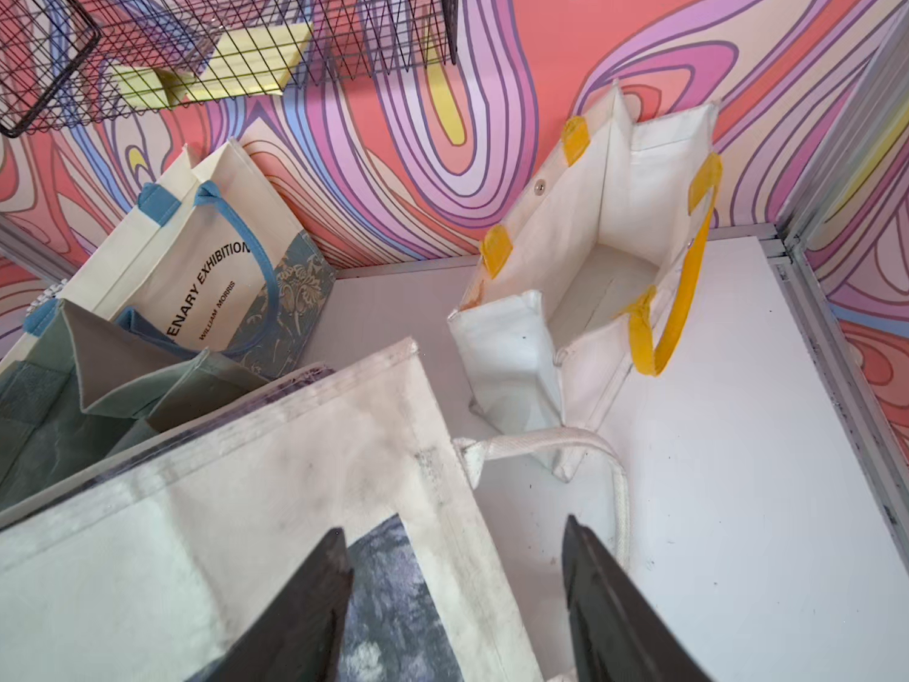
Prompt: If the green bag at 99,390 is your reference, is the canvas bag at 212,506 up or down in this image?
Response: Down.

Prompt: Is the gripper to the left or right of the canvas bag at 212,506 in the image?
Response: Right.

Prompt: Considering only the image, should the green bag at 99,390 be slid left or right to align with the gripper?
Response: Right.

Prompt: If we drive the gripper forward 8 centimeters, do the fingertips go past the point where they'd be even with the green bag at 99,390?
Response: No.

